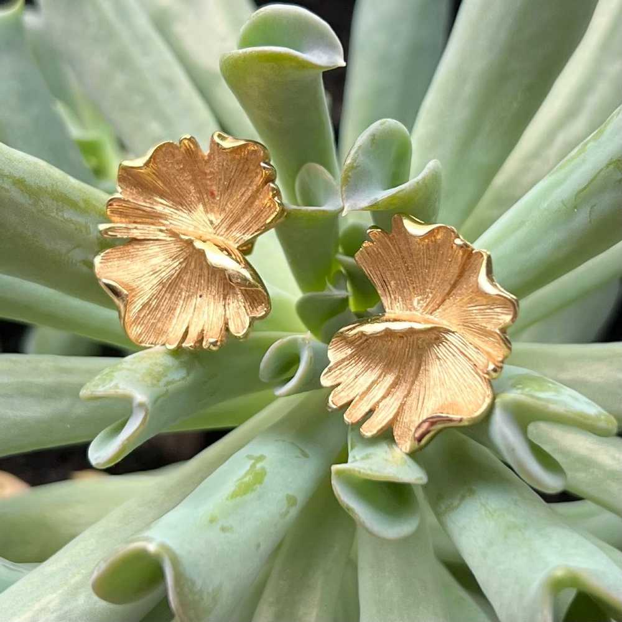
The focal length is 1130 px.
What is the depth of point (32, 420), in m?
0.18
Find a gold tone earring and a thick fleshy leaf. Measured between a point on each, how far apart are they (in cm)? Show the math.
Gold tone earring: at (422, 336), depth ≈ 15.1 cm
Thick fleshy leaf: at (171, 390), depth ≈ 15.6 cm
Difference in the image plane ≈ 3.5 cm
Depth difference = 15.6 - 15.1 = 0.5 cm
Distance = √(difference in the image plane² + depth difference²) = √(3.5² + 0.5²) = 3.5 cm
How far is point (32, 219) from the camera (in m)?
0.16
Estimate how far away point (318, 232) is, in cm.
16.8
